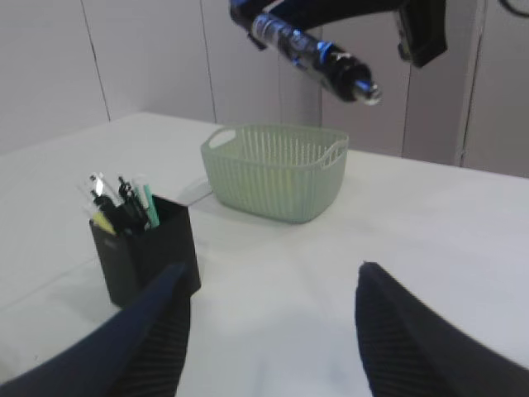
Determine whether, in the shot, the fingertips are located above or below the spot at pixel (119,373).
Above.
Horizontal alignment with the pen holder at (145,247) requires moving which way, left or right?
Left.
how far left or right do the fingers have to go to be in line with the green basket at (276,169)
Right by 0.4 inches.
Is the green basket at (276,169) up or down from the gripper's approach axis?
Down.
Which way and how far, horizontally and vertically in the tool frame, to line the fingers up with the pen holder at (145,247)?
Left by 4.6 inches; down by 4.7 inches.
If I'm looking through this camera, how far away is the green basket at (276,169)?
20.9 inches.
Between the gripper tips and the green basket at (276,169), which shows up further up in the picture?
The green basket at (276,169).
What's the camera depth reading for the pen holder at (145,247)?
15.2 inches.
